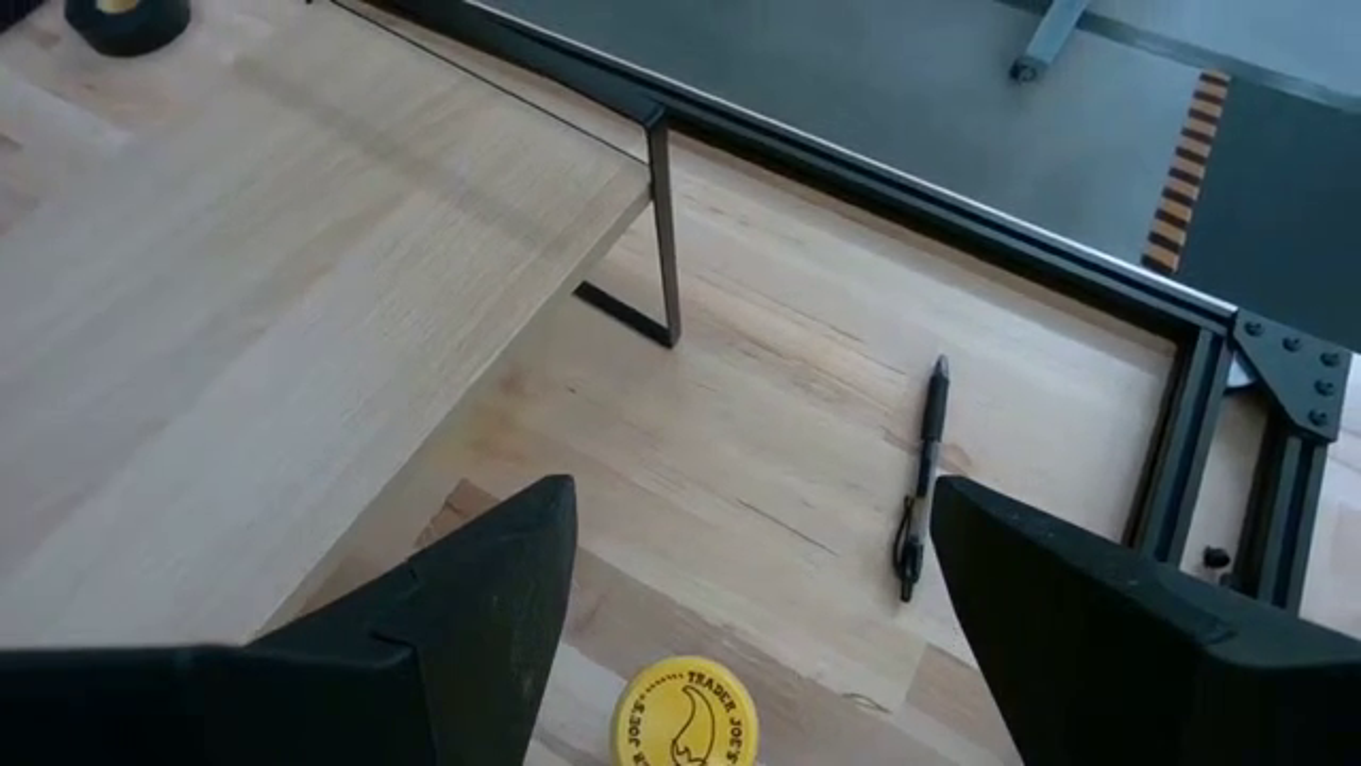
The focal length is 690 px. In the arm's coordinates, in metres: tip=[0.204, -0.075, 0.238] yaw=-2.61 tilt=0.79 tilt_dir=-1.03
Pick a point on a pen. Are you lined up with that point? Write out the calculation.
Pen: at (909, 535)
Where the gripper would land if it went straight down: (723, 637)
Error right in the picture ≈ 0.097 m
Error up in the picture ≈ 0.049 m
Picture right, in the arm's axes = (cos(yaw), sin(yaw)) = (cos(-2.61), sin(-2.61)) = (-0.862, -0.507)
Picture up, in the arm's axes = (-sin(yaw), cos(yaw)) = (0.507, -0.862)
Move = error right × picture right + error up × picture up = 0.097 × (-0.862, -0.507) + 0.049 × (0.507, -0.862) = (-0.059, -0.091) m
Target = tip + move = (0.204, -0.075) + (-0.059, -0.091) = (0.145, -0.166) m
Distance to move = √((-0.059)² + (-0.091)²) = 0.108 m
Lined up (within 0.02 m)? 0.108 ≥ 0.02, so no
